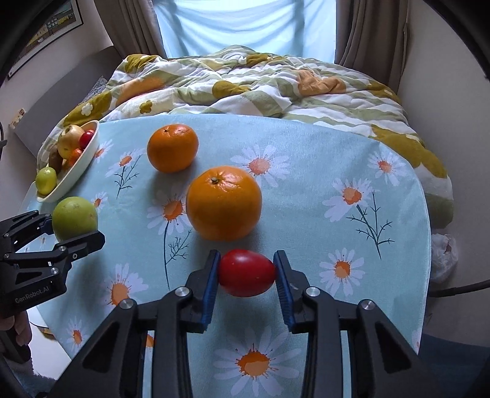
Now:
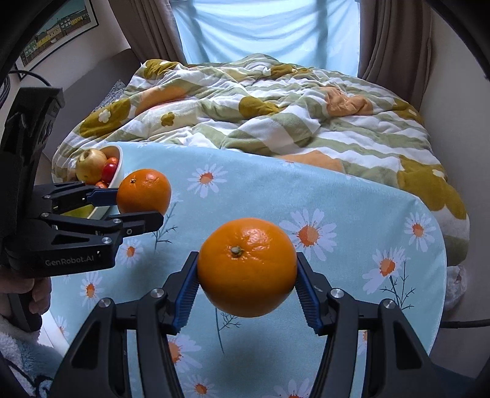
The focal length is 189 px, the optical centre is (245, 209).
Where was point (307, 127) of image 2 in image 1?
[277, 103]
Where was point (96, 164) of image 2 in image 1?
[75, 138]
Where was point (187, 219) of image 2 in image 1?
[148, 166]
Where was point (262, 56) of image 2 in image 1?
[239, 47]
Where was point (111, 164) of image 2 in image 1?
[88, 132]
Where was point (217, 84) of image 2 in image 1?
[193, 74]
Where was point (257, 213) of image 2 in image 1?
[210, 153]
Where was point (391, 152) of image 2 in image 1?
[363, 123]
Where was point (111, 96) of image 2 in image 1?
[94, 92]
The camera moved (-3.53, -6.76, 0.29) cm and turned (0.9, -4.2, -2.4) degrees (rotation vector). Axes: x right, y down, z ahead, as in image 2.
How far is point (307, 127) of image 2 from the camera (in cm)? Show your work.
Match in image 1: (277, 103)
Lens distortion: too large to triangulate
Depth ~ 49.6 cm
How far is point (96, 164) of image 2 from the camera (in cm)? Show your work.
Match in image 1: (75, 138)
Lens distortion: too large to triangulate
Depth ~ 25.6 cm
